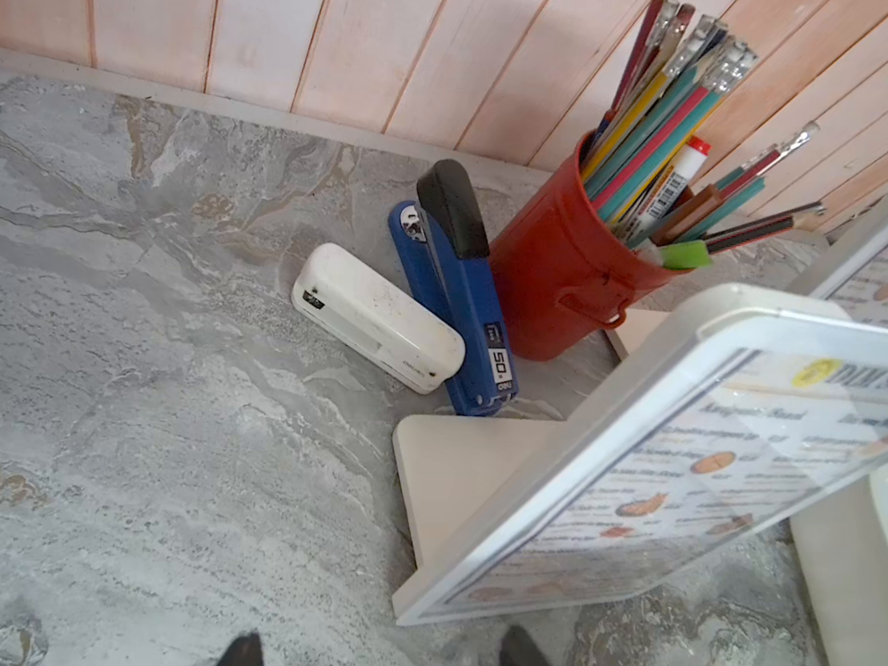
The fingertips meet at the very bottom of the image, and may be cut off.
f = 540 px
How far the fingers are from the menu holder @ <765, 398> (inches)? approx 5.6in
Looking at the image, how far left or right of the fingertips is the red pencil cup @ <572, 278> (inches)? Roughly 4.3in to the right.
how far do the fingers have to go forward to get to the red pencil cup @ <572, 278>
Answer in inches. The red pencil cup @ <572, 278> is 8.9in ahead.
